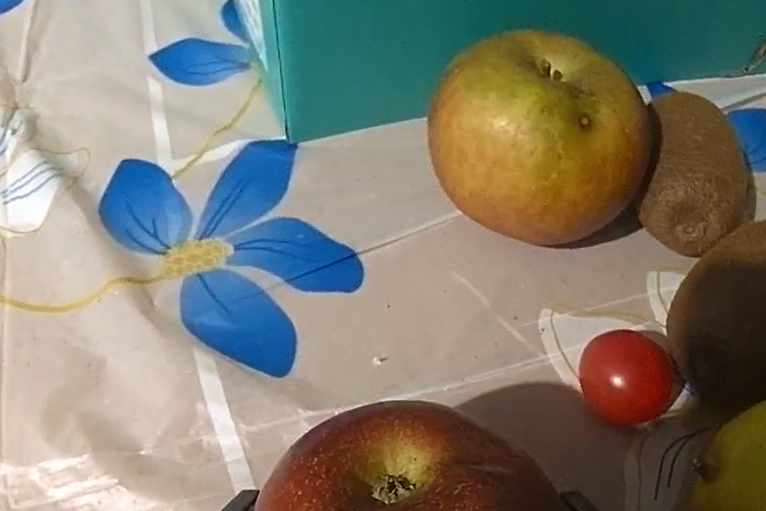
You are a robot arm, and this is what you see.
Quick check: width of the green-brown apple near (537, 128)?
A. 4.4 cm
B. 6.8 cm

B. 6.8 cm

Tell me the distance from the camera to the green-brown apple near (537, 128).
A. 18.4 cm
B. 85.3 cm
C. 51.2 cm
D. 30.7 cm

A. 18.4 cm

